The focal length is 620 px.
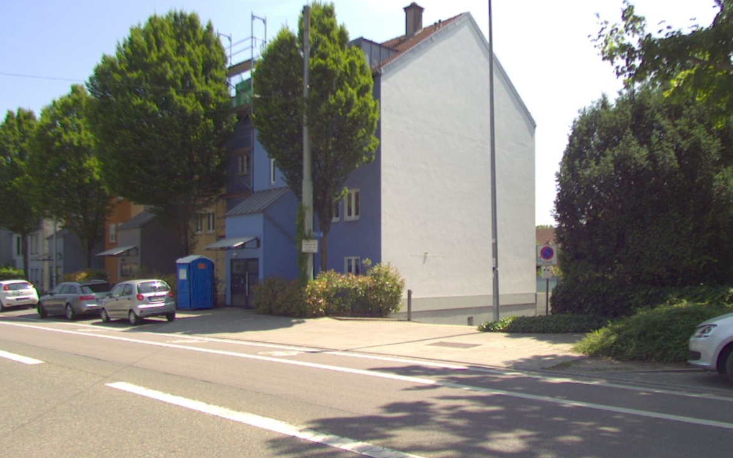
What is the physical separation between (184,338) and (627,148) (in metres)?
12.5

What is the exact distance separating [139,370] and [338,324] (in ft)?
35.4

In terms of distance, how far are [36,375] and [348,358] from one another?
513 cm

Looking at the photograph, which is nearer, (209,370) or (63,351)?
(209,370)

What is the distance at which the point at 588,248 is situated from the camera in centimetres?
1588

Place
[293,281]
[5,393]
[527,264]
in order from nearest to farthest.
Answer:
1. [5,393]
2. [293,281]
3. [527,264]

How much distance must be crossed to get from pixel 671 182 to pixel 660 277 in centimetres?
240

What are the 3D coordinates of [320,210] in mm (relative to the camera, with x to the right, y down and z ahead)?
(-1651, -634, 23274)

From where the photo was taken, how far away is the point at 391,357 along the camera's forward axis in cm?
1238

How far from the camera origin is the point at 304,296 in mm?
21370

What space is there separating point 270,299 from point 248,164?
12.2 metres

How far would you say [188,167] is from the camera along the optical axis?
28.4 m

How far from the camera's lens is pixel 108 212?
1515 inches

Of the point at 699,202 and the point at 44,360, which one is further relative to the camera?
the point at 699,202

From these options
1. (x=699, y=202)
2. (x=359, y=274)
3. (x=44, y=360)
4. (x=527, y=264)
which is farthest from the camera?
(x=527, y=264)

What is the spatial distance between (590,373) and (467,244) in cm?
1870

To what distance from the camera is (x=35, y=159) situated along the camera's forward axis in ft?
122

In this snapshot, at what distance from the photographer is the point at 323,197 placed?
916 inches

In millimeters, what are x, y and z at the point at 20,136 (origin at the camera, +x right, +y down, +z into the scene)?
(-24035, -6184, 45723)

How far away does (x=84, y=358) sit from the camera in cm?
1154

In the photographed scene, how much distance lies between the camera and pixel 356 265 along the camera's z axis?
25.6m

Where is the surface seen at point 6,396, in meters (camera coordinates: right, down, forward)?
(-4.37, 2.00, 7.83)
